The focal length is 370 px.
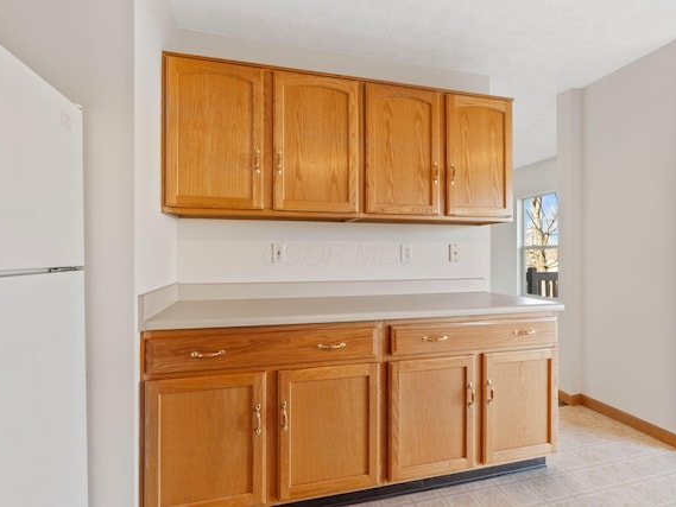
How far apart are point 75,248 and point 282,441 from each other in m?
1.08

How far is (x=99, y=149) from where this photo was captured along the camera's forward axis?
4.36ft

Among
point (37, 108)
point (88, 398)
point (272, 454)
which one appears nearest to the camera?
point (37, 108)

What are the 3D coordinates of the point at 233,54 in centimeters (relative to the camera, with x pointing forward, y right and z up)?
(210, -59, 113)

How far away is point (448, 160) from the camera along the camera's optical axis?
2.12 metres

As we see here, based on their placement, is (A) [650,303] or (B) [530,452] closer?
(B) [530,452]

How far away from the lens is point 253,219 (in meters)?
2.00

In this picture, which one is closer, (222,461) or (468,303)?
(222,461)

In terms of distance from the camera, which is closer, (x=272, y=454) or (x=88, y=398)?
(x=88, y=398)

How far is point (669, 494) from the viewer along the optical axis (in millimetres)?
1807

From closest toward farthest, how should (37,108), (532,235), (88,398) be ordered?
(37,108) → (88,398) → (532,235)

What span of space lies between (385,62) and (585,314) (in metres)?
2.37

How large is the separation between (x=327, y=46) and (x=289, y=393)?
6.33 ft

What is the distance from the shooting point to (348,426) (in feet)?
5.42

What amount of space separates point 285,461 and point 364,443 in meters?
0.35

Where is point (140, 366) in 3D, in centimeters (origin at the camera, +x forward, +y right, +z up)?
(142, -75, -43)

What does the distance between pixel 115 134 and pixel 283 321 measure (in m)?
0.94

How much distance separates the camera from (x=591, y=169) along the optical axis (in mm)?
2832

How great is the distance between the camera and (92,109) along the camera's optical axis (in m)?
1.32

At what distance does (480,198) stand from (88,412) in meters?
2.13

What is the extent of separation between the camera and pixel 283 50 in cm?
218

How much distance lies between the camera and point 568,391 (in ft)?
9.57

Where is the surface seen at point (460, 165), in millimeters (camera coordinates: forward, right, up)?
(2148, 705, 506)
